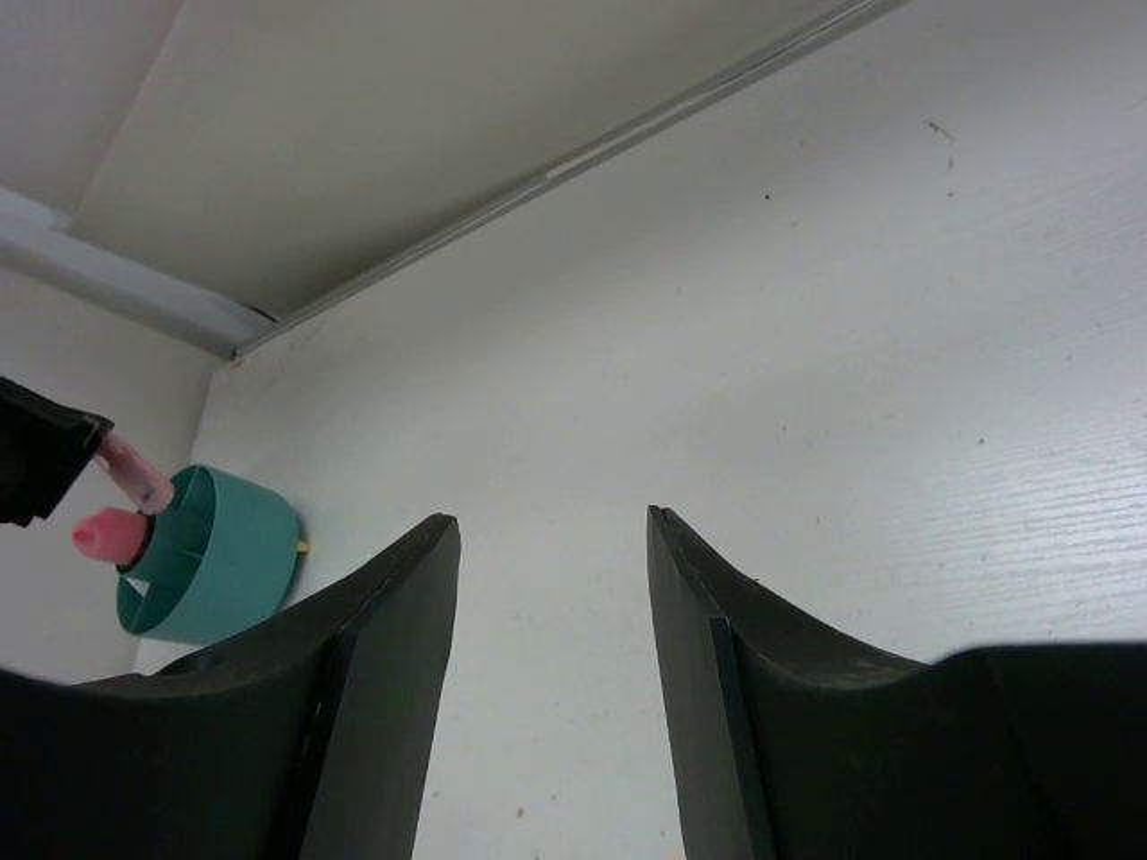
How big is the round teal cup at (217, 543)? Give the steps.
Actual size ≈ 13.6 cm
Edges: (177, 640), (244, 480)
Apparent size = √((244 - 177)² + (640 - 480)²) = 173 px
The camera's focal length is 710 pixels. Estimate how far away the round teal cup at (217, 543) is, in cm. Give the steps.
Depth = focal length · actual size / apparent size = 710 · 13.6 / 173 = 55.8 cm
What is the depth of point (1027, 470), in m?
0.325
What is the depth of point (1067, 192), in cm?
36.2
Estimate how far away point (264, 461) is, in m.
0.737
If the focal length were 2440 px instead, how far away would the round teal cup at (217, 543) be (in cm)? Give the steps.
Depth = focal length · actual size / apparent size = 2440 · 13.6 / 173 = 191.8 cm
